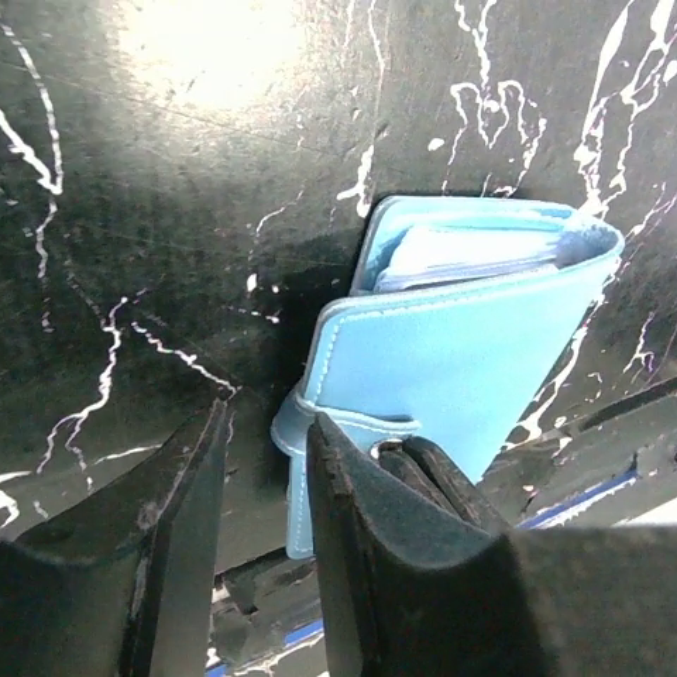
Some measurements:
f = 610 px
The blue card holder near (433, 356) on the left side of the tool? no
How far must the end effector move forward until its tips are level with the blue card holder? 1.0 cm
